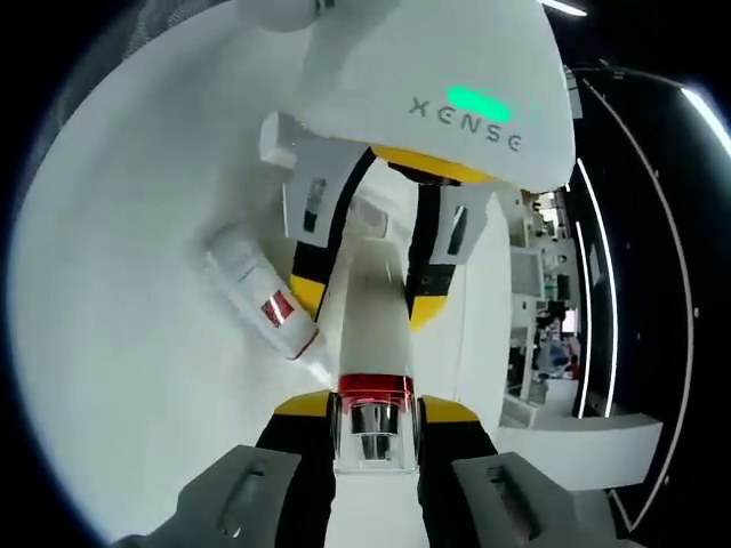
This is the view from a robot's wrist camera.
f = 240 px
**Question:** The tube at pixel 259,291 is how far from the camera? No need to be exact.
**Answer:** 123 mm

**Question:** Distance of the bottle at pixel 375,320 from the lens? No need to be exact.
**Answer:** 126 mm

**Question:** Which one's nearer, the spot at pixel 527,377 or the spot at pixel 359,373?
**Answer:** the spot at pixel 359,373

**Question:** Which is at a greater distance from the camera, the spot at pixel 255,368 or the spot at pixel 237,265?
**Answer:** the spot at pixel 255,368

